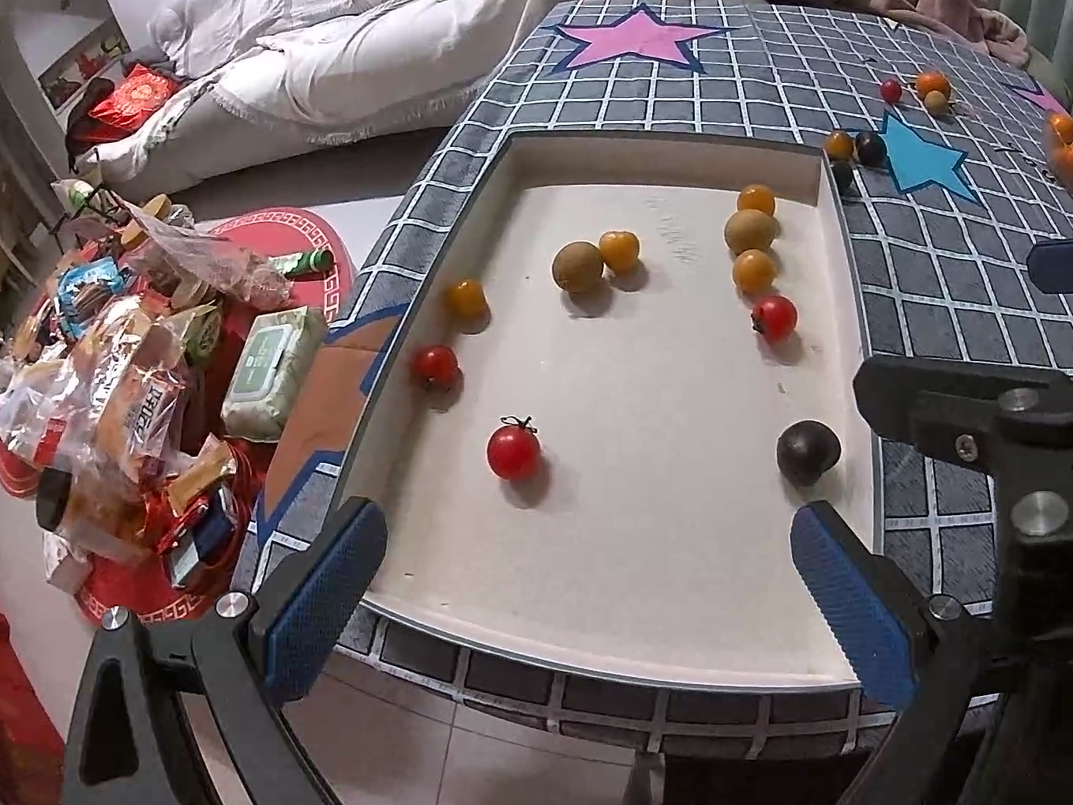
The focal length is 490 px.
For my lab report, what is the width of the tan round fruit @ <579, 265>?
2.6cm
When you look at this picture and think about how far things are from the camera, which would you say is nearer, the shallow white tray or the tan round fruit @ <579, 265>?
The shallow white tray
